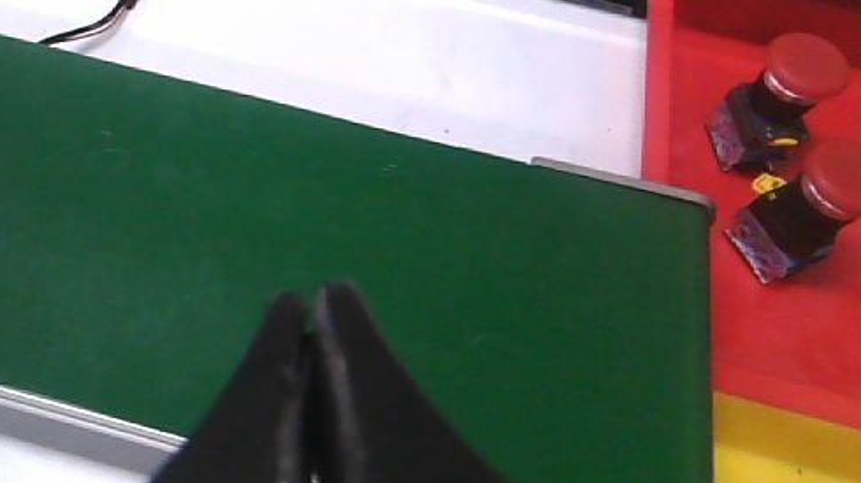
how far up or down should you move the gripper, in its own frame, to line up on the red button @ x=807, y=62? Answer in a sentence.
In the gripper's frame, the vertical correction needed to align with the red button @ x=807, y=62 is 43 mm down.
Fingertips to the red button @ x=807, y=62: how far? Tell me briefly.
361 mm.
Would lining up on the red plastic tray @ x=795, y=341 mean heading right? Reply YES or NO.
YES
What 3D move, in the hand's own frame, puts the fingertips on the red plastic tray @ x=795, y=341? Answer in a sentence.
It's 218 mm to the right, 160 mm down and 231 mm forward.
